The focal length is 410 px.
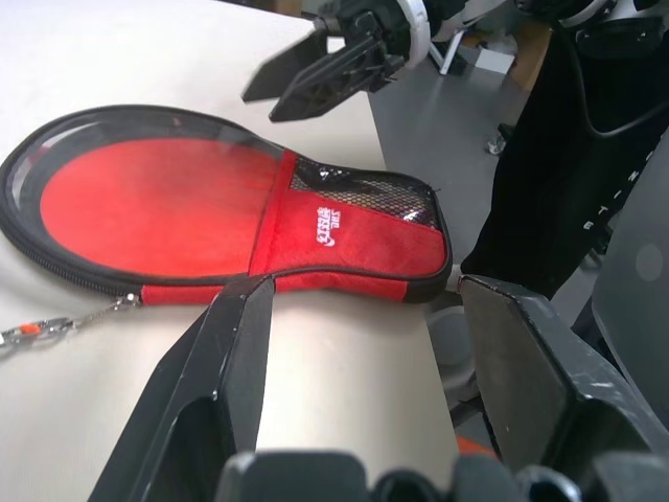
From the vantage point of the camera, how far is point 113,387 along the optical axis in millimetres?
183

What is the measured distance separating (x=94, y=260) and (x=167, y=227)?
0.145 ft

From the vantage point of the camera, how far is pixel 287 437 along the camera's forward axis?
185mm

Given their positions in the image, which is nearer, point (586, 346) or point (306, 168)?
point (586, 346)

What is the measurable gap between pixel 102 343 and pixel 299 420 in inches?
3.95

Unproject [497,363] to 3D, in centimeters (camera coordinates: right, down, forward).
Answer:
(3.3, 2.2, 8.2)

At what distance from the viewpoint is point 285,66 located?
0.278 m

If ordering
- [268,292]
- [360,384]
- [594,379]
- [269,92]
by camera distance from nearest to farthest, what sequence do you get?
1. [594,379]
2. [268,292]
3. [360,384]
4. [269,92]

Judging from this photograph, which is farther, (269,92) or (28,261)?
(269,92)

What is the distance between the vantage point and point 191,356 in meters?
0.065

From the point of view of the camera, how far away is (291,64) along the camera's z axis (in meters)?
0.278

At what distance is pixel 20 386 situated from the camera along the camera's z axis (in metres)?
0.174

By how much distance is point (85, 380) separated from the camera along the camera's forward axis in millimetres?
182

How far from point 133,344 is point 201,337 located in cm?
15.3

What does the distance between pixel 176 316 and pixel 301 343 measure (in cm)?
6.7

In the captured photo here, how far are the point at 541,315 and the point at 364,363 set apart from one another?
0.156 m

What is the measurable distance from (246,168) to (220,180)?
2.3 cm

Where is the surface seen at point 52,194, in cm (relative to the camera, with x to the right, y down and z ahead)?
(-15.9, -3.4, 23.3)

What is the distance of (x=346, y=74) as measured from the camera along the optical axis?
0.808 feet

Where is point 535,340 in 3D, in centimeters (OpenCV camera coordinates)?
(3.4, 1.5, 6.8)

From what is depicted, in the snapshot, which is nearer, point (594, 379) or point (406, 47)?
point (594, 379)

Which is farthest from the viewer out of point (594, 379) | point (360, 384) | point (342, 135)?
point (342, 135)

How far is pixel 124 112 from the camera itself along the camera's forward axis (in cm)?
28.8
